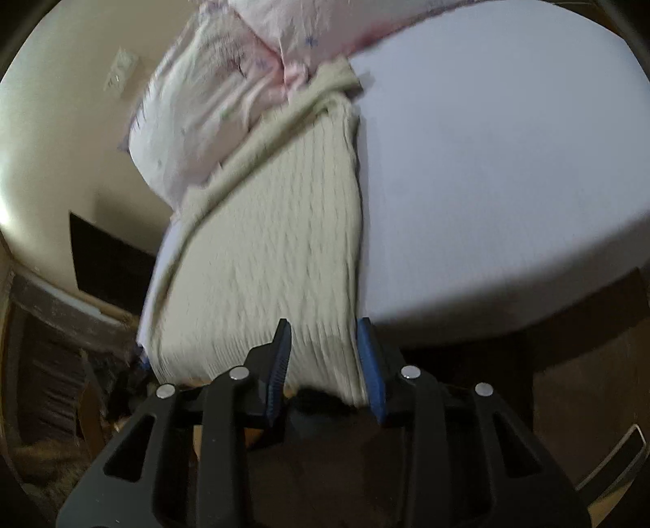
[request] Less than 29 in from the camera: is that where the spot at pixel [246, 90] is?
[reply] Yep.
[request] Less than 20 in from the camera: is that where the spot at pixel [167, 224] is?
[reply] Nope.
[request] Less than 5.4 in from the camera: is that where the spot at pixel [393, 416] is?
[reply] Yep.
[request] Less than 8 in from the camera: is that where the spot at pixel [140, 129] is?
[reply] Nope.
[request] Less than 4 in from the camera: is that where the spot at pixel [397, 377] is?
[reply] Yep.
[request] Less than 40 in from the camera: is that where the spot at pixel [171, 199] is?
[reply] Yep.
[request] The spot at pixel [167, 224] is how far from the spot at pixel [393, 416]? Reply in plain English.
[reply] About 48.7 in apart.
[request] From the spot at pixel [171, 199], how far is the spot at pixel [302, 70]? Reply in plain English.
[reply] Roughly 20.1 in.
